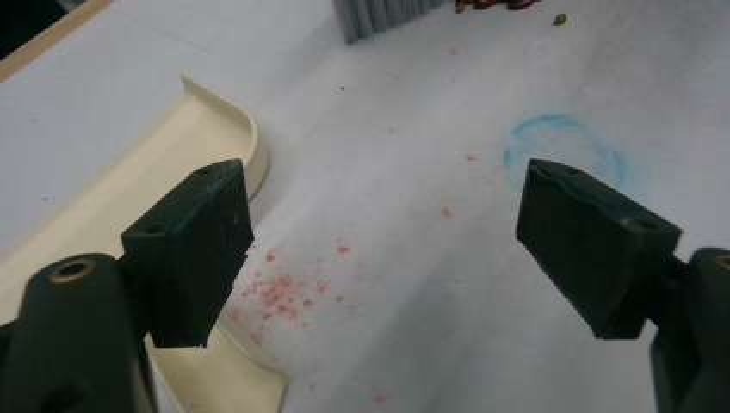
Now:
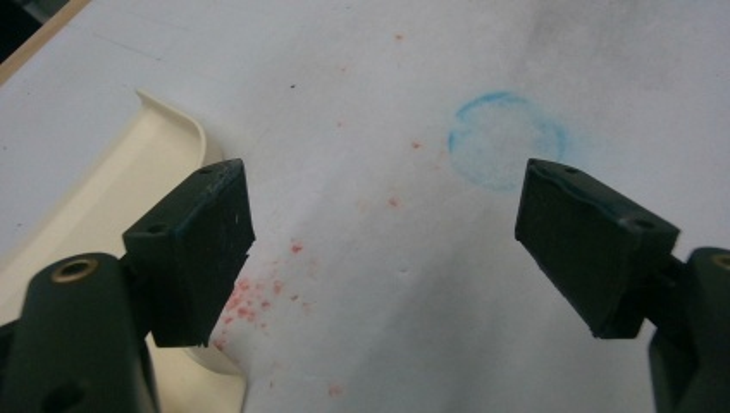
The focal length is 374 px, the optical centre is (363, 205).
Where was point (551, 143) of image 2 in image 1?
[610, 169]
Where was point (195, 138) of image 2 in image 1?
[242, 128]
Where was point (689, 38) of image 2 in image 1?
out of view
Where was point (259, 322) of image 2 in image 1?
[300, 321]
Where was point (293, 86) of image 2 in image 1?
[343, 88]
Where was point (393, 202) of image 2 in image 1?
[446, 211]
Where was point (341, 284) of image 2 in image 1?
[390, 289]
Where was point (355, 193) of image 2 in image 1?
[406, 199]
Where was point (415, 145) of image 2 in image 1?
[470, 158]
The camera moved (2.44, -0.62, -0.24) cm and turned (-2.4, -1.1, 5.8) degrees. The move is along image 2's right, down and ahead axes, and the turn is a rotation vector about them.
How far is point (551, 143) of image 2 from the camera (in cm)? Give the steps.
Match in image 1: (610, 169)
Lens distortion: small
Corrected for the turn = (610, 169) rotated by (2.4, 1.1, -5.8) degrees = (616, 127)
Shift in x = 616 - 551 = 65 px
Pixels from centre = 616 - 363 = 253 px
Depth = (focal length · move right - pixels from centre · move ahead) / shift = (374 · 2.44 - 253 · (-0.24)) / 65 = (912.56 - (-60.72)) / 65 = 973.28 / 65 = 15.0 cm
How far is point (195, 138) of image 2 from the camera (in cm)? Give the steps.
Match in image 1: (242, 128)
Lens distortion: small
Corrected for the turn = (242, 128) rotated by (2.4, 1.1, -5.8) degrees = (241, 124)
Shift in x = 241 - 195 = 46 px
Pixels from centre = 241 - 363 = -122 px
Depth = (focal length · move right - pixels from centre · move ahead) / shift = (374 · 2.44 - (-122) · (-0.24)) / 46 = (912.56 - 29.28) / 46 = 883.28 / 46 = 19.2 cm
